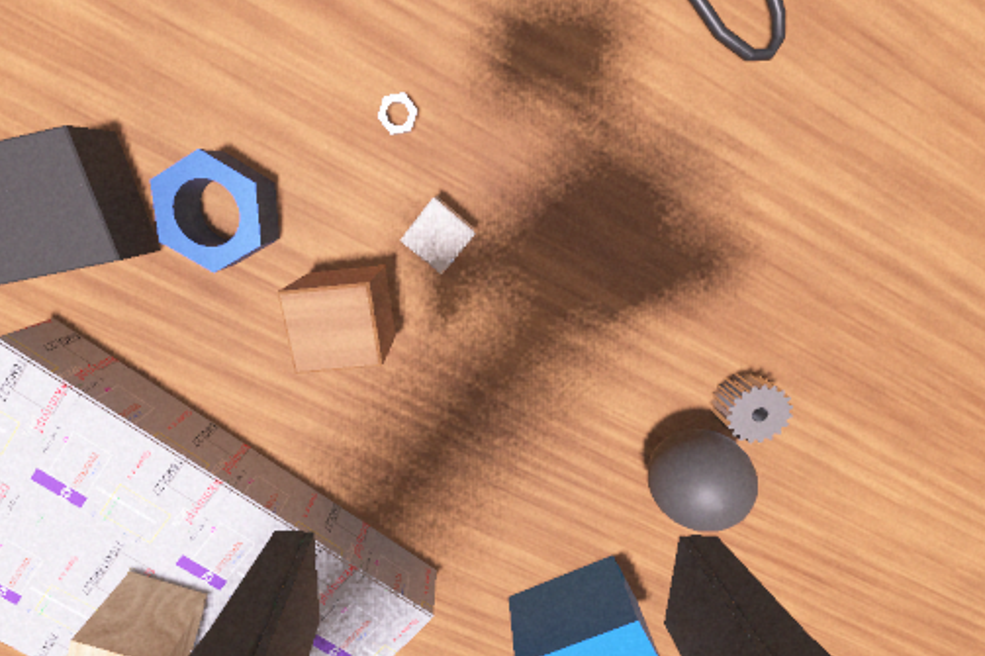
Query: Tool frame: the nut near x=386, y=110's up/down offset from the tool axis, in inches?
Result: That's 3.9 inches up, gripper frame.
Query: For the nut near x=187, y=212, give the up-or-down offset from the gripper's boresight in the wrist image. Measure in inches.
Result: Moving 2.4 inches up aligns it.
Query: Say whether the arm needs to shift left or right to align with the nut near x=386, y=110.
Result: I'd say left.
Query: Robot self-check: advance 9 inches in gripper direction; still short of the block near x=580, y=637?
Result: no
Query: For the next grasp on the block near x=437, y=235, shift left or shift right?
Result: The block near x=437, y=235? left.
Query: Robot self-check: advance 2 inches in gripper direction; still short of the block near x=337, y=320?
Result: yes
Query: How far apart sideways are the gripper tips and the block near x=580, y=637, and in what direction, in inches?
Result: Probably 2.0 inches right.
Query: how to center the jaws on the cube near x=132, y=647? left or right, up or down, how much
Measure in inches.
Result: Adjust 5.3 inches left and 4.1 inches down.
